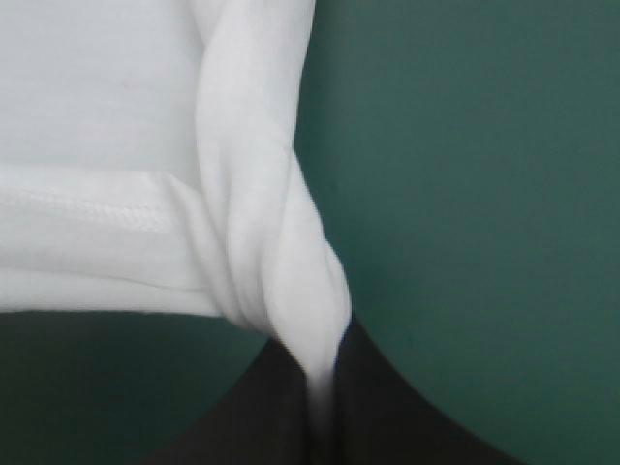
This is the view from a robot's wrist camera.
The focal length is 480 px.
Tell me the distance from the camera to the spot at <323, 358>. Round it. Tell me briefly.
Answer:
Roughly 4 inches.
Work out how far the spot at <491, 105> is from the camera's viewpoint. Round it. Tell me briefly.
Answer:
Estimated at 11 inches.
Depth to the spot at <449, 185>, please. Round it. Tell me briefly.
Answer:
Roughly 11 inches.
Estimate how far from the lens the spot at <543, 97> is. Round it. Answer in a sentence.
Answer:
It's roughly 11 inches from the lens.
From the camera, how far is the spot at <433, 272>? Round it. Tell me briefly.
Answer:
Maybe 11 inches.
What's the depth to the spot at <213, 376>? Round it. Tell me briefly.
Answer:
Close to 11 inches.
